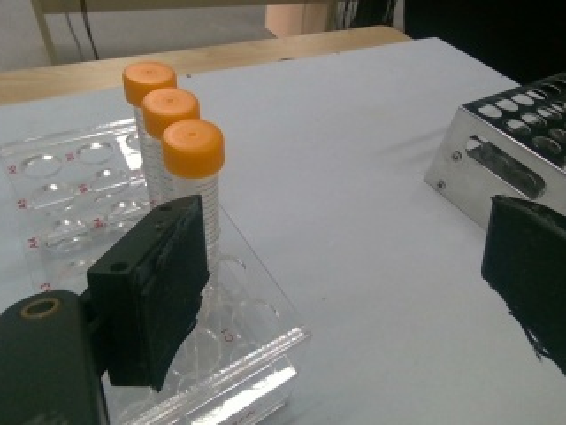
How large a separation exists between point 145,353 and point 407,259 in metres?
0.23

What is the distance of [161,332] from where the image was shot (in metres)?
0.07

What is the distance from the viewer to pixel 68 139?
7.88 inches

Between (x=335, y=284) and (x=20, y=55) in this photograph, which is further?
(x=20, y=55)

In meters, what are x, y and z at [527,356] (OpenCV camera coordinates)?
(0.147, 0.087, 0.221)

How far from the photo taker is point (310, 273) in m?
0.25

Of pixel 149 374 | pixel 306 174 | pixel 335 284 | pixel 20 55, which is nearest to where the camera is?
pixel 149 374

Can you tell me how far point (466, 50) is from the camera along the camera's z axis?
3.915ft

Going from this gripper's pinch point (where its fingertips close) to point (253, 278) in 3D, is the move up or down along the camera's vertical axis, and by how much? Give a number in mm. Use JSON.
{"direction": "down", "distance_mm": 25}

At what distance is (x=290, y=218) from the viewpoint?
0.28m

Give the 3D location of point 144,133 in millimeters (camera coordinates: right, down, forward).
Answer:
(-60, -34, 169)

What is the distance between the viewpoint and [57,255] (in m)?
0.16

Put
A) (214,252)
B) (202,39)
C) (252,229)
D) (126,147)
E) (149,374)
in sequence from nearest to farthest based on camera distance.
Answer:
(149,374)
(214,252)
(126,147)
(252,229)
(202,39)

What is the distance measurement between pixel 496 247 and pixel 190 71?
430 millimetres

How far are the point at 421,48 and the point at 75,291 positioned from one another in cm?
54.6

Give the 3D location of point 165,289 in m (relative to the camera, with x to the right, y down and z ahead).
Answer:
(-0.022, 0.015, 0.074)

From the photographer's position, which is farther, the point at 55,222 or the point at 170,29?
the point at 170,29

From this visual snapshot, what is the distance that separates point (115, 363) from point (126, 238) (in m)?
0.02

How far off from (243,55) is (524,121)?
349 mm

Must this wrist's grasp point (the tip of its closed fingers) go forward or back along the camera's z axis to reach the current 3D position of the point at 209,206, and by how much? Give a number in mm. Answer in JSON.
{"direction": "forward", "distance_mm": 38}

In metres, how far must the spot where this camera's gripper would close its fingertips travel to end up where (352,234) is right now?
0.17

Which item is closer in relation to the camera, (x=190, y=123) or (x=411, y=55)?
(x=190, y=123)

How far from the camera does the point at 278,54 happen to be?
0.52 meters

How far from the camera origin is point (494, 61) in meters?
1.10

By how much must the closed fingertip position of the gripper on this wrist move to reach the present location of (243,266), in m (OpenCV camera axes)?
(-0.033, 0.021, 0.052)

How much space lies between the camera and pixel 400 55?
0.51m

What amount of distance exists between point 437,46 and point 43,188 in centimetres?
55.0
